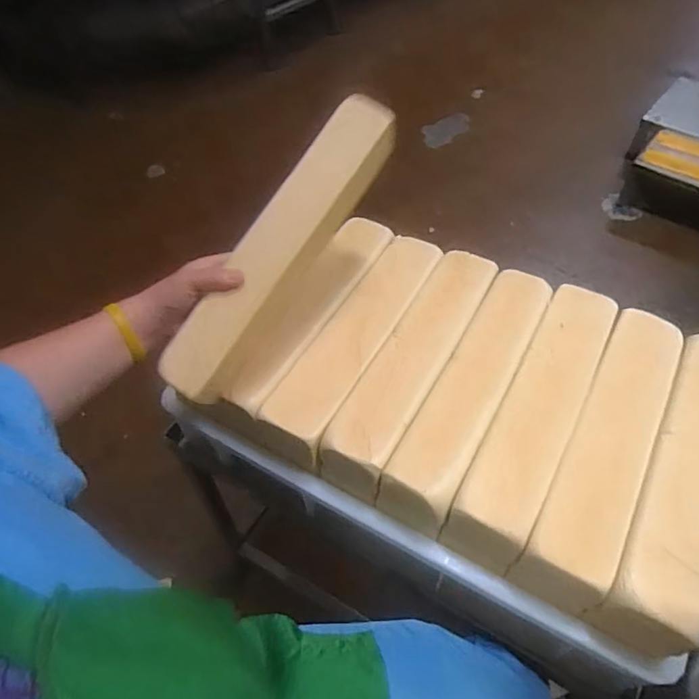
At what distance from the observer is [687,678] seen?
49.5 cm

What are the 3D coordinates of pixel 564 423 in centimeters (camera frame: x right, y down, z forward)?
(23.6, 8.1, 59.4)

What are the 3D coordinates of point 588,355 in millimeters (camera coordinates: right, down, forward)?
(281, 8, 635)

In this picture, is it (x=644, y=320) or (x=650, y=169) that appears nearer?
(x=644, y=320)

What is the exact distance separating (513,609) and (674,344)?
0.352m

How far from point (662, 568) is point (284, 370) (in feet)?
1.363

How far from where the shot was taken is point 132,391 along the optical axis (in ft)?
4.045

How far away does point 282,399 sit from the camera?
596 mm

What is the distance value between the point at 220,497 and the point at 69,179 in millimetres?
1337

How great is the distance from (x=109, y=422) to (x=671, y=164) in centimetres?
187.5

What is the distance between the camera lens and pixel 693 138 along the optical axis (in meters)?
1.814

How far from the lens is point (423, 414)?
0.604m

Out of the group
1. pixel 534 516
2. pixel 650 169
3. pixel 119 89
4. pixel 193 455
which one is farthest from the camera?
pixel 650 169

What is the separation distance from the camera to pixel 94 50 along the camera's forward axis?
5.008ft

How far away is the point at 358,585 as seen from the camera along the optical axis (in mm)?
1009

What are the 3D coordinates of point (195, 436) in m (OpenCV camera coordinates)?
(-0.216, 0.121, 0.756)

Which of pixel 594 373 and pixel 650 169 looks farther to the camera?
pixel 650 169

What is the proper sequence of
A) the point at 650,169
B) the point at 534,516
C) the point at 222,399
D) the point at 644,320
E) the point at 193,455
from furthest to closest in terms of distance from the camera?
the point at 650,169 > the point at 193,455 > the point at 644,320 > the point at 222,399 > the point at 534,516

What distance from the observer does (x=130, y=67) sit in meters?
1.599

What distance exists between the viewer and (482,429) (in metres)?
0.596

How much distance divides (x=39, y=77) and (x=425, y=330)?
158.6 cm

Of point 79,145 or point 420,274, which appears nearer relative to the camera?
point 420,274

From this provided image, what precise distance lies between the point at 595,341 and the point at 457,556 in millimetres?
298
